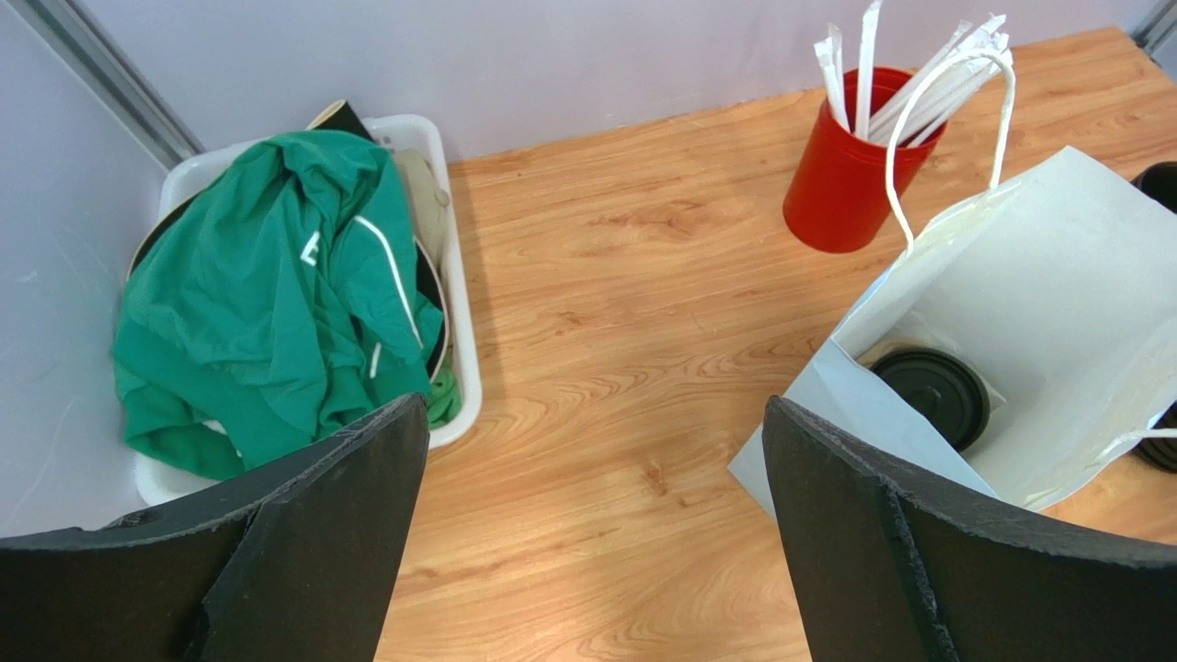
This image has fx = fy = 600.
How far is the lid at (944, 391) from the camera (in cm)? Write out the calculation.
Real size ≈ 8.2 cm
Edge pixels: (899, 349), (983, 428)
Apparent size = √((983 - 899)² + (428 - 349)²) = 115 px
Depth = focal length · real size / apparent size = 600 · 8.2 / 115 = 42.8 cm
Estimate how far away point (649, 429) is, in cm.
55.7
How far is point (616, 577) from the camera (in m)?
0.500
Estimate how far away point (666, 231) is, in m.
0.657
